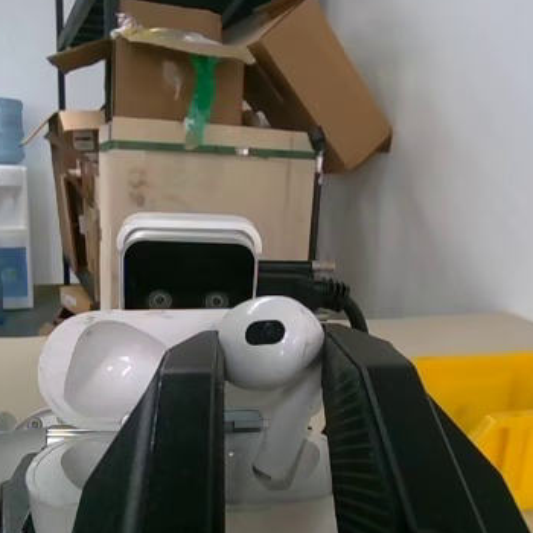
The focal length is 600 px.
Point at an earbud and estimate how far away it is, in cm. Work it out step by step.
Pixel: (270, 354)
Edges: (263, 298), (281, 386)
Size in the image = √((281 - 263)² + (386 - 298)²) = 90 px
Real size ≈ 1.5 cm
Distance = focal length · real size / size in the image = 600 · 1.5 / 90 = 10.0 cm
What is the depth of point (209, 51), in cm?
104.5
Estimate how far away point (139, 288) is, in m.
0.19
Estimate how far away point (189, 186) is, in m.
1.13
